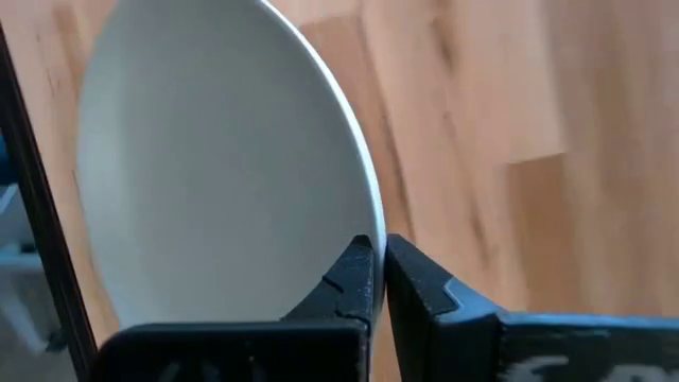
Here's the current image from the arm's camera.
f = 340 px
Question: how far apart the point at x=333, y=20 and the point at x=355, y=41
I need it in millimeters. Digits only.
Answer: 17

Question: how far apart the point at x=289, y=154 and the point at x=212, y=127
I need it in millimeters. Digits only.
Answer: 42

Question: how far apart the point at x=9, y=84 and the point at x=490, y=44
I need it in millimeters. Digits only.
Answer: 296

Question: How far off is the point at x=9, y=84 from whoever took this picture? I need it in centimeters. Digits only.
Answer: 21.9

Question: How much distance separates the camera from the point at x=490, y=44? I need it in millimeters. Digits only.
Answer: 183

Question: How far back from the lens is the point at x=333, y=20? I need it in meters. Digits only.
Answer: 0.191

